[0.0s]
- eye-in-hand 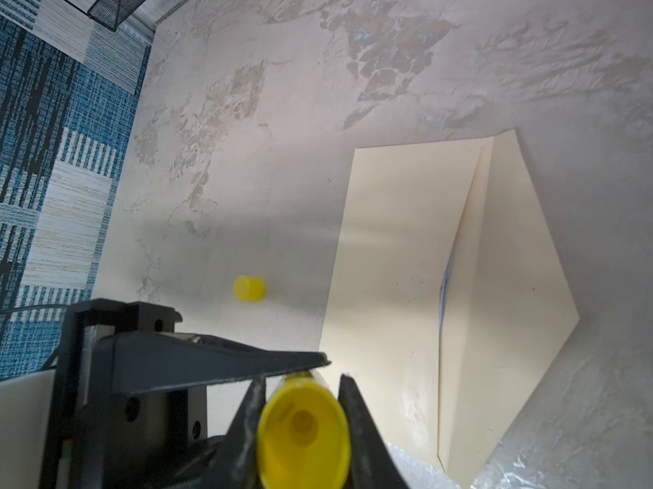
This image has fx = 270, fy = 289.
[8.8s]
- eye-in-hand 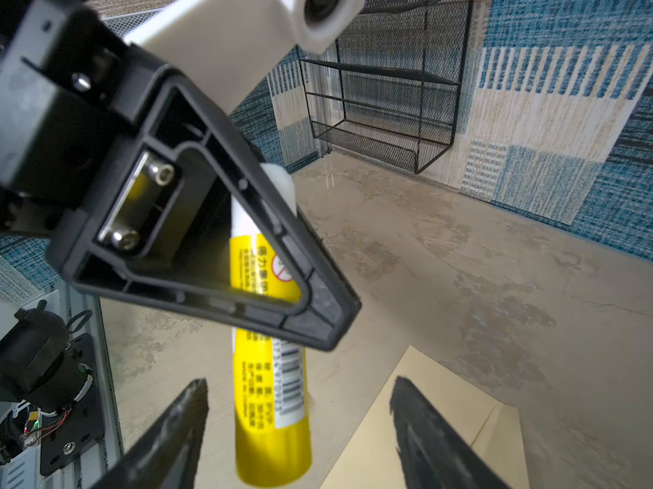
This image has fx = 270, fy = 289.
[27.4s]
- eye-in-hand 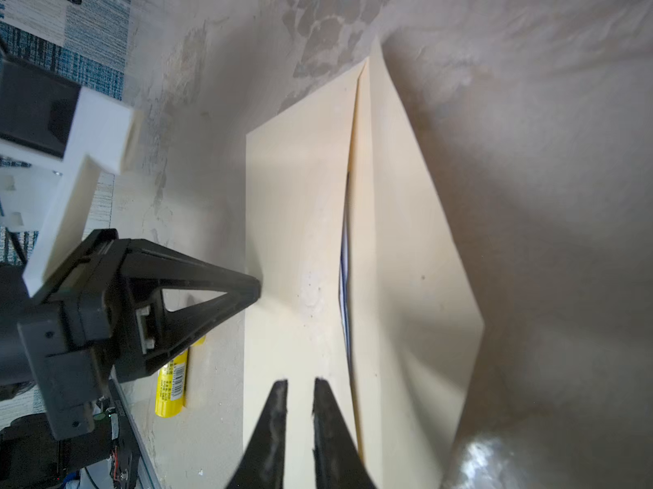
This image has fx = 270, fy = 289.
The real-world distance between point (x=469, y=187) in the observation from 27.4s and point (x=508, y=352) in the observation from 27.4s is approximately 2.2 inches.
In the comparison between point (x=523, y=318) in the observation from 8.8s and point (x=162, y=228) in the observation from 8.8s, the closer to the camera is point (x=162, y=228) in the observation from 8.8s.
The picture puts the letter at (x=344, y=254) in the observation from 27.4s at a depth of 5.6 inches.
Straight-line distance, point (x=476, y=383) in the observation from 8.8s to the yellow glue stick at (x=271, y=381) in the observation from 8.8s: 13.8 inches.
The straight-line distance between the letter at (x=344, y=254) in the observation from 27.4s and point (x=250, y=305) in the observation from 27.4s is 3.6 inches.
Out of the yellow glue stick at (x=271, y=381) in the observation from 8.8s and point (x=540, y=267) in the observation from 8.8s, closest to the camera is the yellow glue stick at (x=271, y=381) in the observation from 8.8s.
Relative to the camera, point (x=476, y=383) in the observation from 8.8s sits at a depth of 13.8 inches.
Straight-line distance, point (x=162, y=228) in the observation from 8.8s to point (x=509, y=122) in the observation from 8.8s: 24.3 inches.
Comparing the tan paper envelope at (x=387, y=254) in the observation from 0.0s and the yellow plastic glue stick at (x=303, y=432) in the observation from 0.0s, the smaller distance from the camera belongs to the yellow plastic glue stick.
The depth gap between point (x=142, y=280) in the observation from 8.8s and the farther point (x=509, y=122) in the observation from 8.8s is 17.9 inches.
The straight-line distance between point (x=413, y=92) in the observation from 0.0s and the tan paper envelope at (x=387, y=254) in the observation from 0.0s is 5.4 inches.
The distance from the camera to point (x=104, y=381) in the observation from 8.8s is 15.4 inches.
